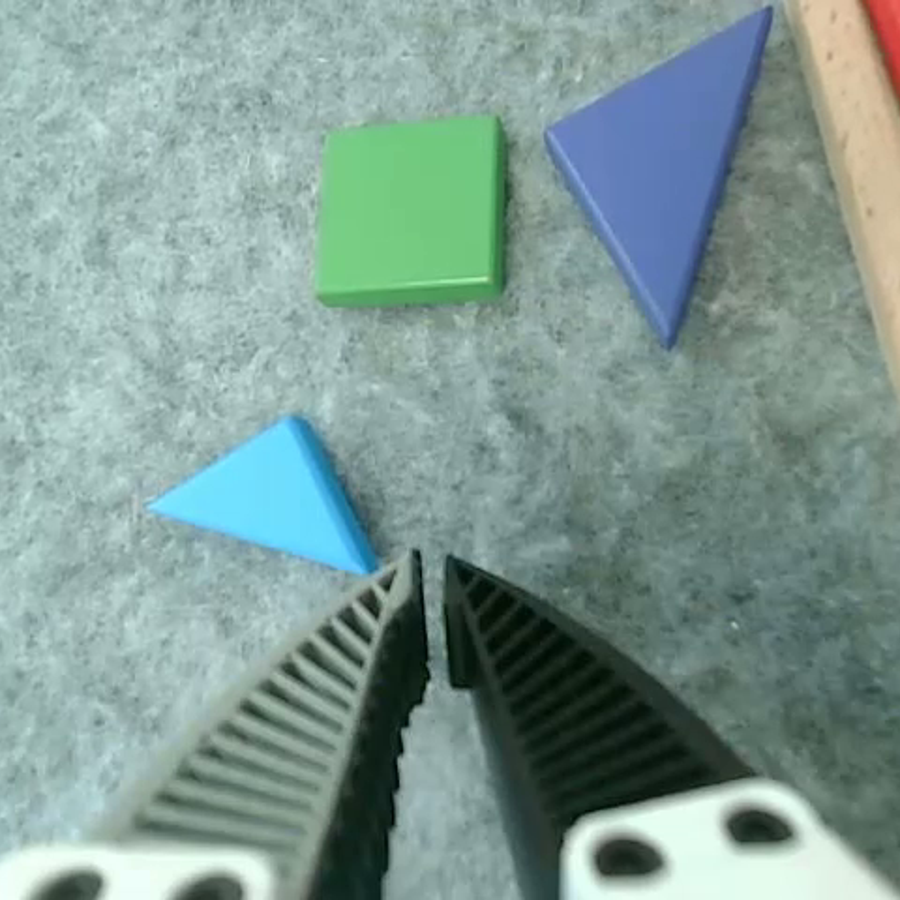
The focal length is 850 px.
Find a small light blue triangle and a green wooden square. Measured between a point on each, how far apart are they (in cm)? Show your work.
Small light blue triangle: pixel (269, 495), depth ≈ 16.2 cm
Green wooden square: pixel (411, 209), depth ≈ 16.3 cm
Difference in the image plane ≈ 6.1 cm
Depth difference = 16.3 - 16.2 = 0.1 cm
Total distance = √(difference in the image plane² + depth difference²) = √(6.1² + 0.1²) = 6.1 cm
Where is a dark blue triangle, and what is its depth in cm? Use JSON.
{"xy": [670, 158], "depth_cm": 15.9}
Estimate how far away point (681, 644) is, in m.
0.15
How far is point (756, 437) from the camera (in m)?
0.15
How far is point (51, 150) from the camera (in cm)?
19.3
